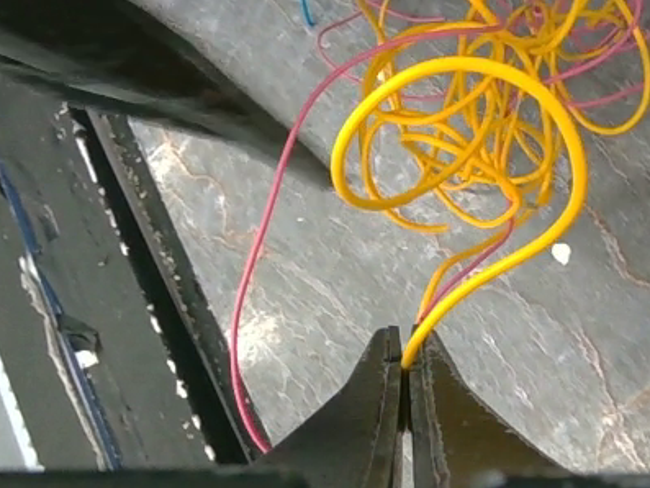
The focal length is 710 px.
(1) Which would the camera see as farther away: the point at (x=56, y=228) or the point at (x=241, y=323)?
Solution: The point at (x=56, y=228)
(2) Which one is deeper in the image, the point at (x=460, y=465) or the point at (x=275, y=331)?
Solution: The point at (x=275, y=331)
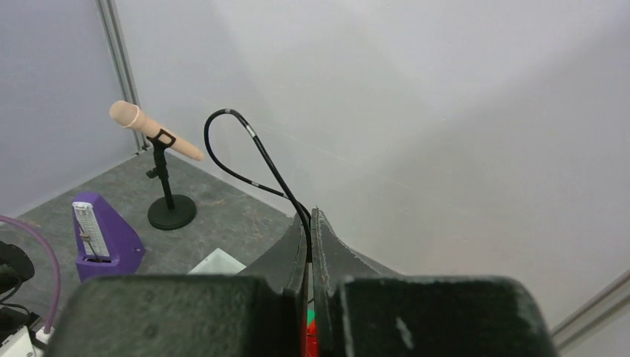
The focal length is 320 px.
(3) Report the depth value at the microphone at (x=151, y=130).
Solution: 652mm
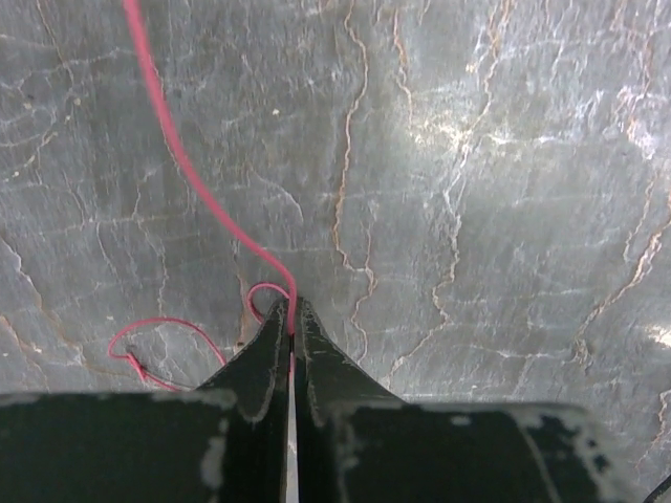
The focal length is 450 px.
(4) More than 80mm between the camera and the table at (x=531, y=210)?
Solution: Yes
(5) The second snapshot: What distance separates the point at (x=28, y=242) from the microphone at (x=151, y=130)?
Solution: 392mm
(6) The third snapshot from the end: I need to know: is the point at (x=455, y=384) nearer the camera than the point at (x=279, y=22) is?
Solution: Yes
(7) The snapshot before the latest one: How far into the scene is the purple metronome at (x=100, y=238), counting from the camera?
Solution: 596mm
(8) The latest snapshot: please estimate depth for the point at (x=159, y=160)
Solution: 126mm
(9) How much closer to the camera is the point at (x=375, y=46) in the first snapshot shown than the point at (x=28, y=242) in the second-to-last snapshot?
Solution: 435mm
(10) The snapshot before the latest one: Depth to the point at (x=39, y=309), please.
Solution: 601mm
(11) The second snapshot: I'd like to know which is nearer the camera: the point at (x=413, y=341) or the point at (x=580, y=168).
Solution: The point at (x=413, y=341)
